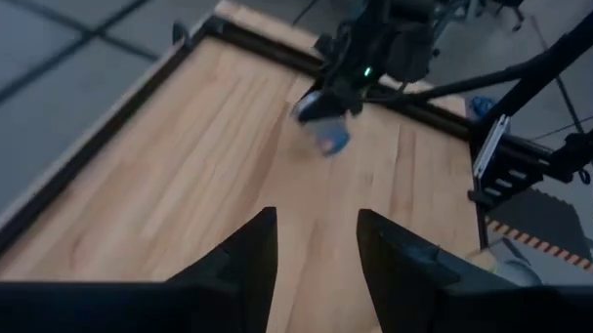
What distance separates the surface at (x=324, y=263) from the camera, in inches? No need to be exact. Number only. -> 21
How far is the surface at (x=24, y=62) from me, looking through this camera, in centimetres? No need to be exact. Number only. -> 169
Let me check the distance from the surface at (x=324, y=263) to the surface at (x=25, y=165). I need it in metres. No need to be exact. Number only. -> 1.49
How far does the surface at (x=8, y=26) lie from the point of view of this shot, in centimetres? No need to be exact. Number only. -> 181
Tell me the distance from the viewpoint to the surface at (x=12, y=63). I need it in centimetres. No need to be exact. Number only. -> 166
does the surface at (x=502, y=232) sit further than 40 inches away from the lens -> yes
